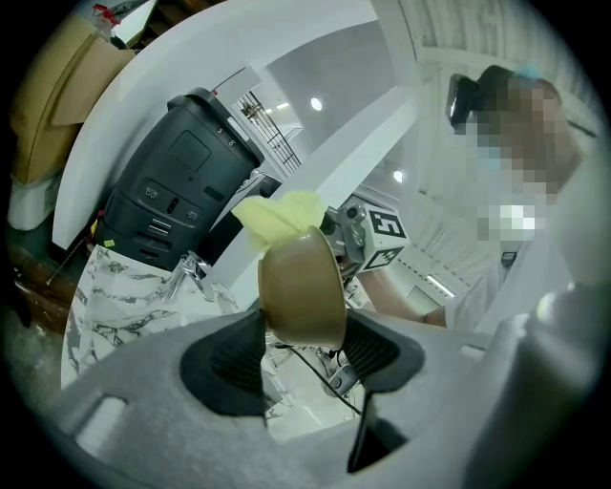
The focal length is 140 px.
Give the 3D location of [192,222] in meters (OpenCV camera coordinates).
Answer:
(-0.592, -0.104, 0.643)

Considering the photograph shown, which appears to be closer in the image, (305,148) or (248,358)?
(248,358)

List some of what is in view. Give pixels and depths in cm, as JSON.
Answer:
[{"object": "bowl", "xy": [301, 287], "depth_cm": 10.2}, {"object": "large black bin", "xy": [180, 186], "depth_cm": 50.7}]

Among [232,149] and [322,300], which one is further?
[232,149]

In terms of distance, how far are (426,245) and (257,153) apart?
11.907ft

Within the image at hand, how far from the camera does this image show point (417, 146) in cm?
115.6

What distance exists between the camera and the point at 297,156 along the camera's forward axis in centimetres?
573.8

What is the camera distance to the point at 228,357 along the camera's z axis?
6.4 centimetres

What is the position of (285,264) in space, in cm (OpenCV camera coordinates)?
(-1.5, 1.7, 10.8)

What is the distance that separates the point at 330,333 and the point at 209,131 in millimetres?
778

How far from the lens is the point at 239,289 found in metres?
0.634

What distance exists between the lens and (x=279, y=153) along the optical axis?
17.085ft

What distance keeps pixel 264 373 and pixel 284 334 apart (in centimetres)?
35.1

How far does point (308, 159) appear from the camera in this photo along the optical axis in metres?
0.728

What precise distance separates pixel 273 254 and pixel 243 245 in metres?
0.624

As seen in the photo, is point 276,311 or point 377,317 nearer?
point 377,317

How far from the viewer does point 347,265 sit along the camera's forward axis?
0.192m

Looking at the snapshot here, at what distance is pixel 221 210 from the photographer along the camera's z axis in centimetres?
75.7
